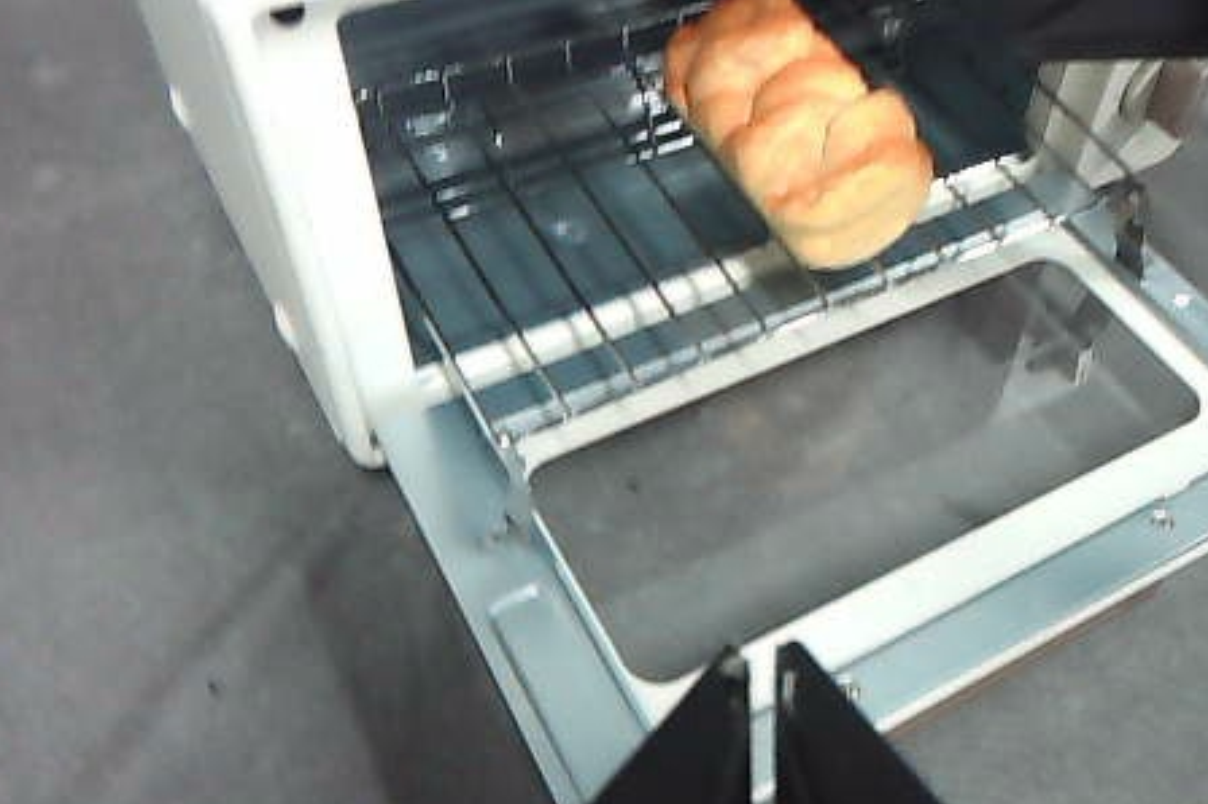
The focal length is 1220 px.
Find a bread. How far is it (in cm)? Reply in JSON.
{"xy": [826, 155], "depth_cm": 40.7}
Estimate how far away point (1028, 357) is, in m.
0.484
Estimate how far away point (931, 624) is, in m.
0.363
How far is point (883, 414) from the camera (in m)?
0.459
